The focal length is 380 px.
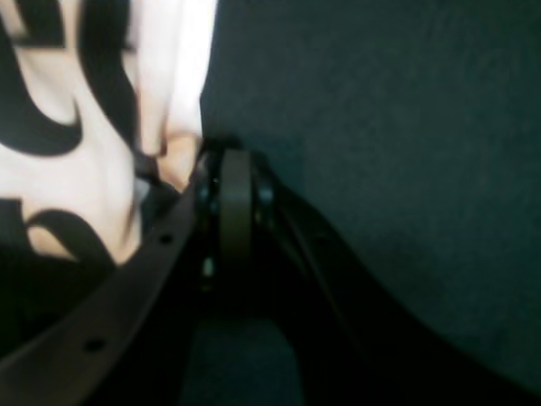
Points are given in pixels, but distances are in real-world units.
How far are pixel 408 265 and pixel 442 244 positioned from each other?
0.51 inches

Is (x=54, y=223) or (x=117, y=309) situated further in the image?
(x=54, y=223)

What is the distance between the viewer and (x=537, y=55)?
11.5cm

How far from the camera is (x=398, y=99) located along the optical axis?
0.388ft

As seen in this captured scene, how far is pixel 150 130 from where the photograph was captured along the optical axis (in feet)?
0.39

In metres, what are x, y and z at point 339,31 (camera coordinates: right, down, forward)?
(0.020, -0.049, 0.113)

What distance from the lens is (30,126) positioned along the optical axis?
0.394 ft

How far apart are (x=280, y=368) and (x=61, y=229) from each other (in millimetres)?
95

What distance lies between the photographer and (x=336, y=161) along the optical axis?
12.3 centimetres

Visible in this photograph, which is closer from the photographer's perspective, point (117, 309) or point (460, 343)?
point (117, 309)

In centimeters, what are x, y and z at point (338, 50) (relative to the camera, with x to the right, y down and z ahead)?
(2.0, -4.4, 11.5)

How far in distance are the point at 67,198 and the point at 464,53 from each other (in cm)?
13.1

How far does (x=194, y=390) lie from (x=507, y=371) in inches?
4.62

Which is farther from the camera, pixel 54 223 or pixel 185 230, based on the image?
pixel 54 223

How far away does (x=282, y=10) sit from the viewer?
11.2cm

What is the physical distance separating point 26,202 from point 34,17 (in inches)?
2.32

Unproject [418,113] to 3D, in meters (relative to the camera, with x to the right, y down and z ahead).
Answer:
(0.044, -0.027, 0.119)

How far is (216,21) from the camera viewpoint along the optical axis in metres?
0.11

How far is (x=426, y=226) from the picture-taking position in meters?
0.13

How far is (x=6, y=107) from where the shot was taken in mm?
119

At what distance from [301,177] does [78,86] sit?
76mm
